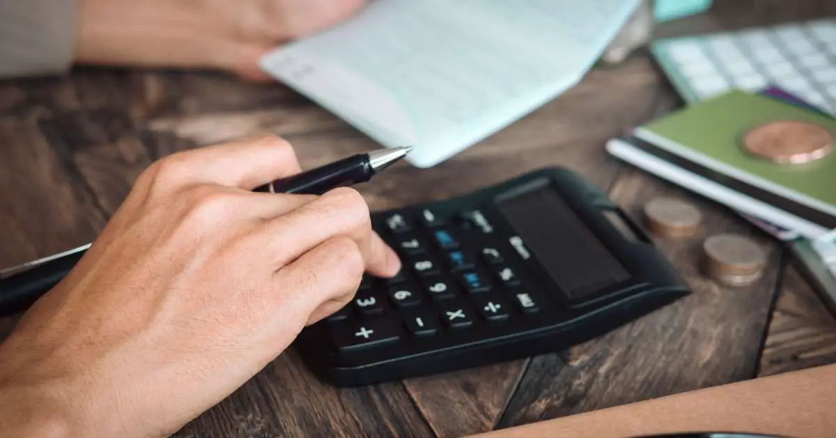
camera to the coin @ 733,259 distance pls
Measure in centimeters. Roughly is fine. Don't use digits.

Forty-eight centimetres

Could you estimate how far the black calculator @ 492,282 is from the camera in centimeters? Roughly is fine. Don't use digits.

Forty-six centimetres

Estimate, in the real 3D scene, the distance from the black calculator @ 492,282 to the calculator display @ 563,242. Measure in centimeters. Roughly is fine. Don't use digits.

Four centimetres

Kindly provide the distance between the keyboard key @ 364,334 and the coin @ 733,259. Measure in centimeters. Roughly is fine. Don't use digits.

Fourteen centimetres

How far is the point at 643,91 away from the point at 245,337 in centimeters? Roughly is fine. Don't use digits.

Twenty-eight centimetres

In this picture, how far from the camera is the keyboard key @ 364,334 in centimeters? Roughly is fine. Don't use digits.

Forty-three centimetres

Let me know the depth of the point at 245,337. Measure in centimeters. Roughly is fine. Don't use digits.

Forty-one centimetres

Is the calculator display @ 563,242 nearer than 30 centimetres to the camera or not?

No

